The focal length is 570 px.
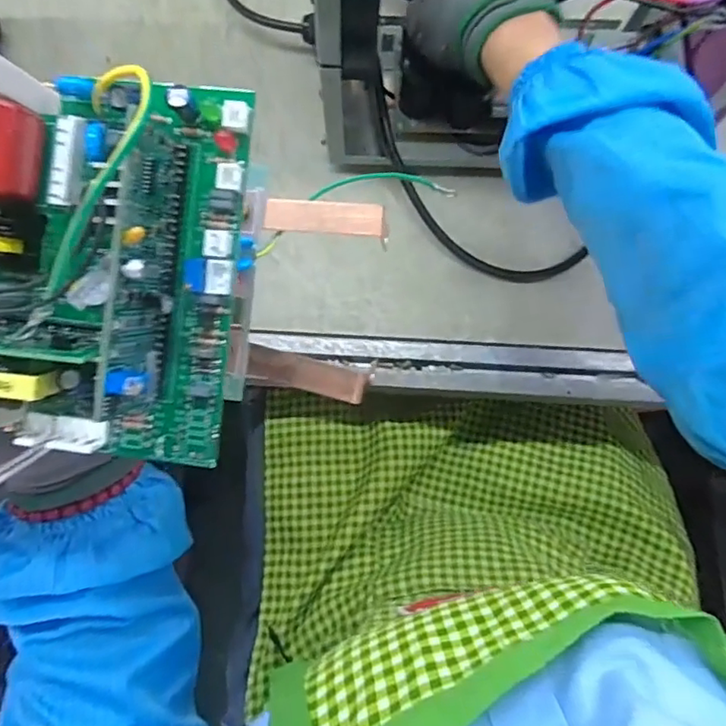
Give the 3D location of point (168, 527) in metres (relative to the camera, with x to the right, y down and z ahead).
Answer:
(-0.114, 0.093, 0.345)

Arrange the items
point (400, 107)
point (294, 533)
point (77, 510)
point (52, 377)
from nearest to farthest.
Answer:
point (52, 377) → point (77, 510) → point (400, 107) → point (294, 533)

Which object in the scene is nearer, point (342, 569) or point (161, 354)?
point (161, 354)

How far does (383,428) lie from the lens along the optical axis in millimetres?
577

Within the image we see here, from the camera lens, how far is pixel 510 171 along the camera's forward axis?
0.350 m

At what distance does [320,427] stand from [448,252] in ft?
0.703

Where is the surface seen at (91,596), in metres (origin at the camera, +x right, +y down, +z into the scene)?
(-0.141, 0.118, 0.311)

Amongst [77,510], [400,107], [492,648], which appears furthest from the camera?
[400,107]

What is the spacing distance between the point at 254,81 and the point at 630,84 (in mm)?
354

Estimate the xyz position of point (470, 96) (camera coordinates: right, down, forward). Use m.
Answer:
(0.089, -0.223, 0.453)

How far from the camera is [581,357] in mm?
506

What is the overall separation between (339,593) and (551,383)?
0.825 ft

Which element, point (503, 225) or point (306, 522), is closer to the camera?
point (503, 225)

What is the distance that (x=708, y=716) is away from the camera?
218 millimetres

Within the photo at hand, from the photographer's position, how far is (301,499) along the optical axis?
1.864ft

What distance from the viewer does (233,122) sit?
0.531ft

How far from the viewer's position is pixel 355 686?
0.904 feet

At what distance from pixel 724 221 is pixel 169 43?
0.512 metres

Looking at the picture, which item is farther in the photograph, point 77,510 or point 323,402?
point 323,402

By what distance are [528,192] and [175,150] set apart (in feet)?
0.875

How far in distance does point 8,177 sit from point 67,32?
19.30 inches

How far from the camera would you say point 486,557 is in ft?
1.644

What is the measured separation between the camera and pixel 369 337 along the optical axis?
0.493 m
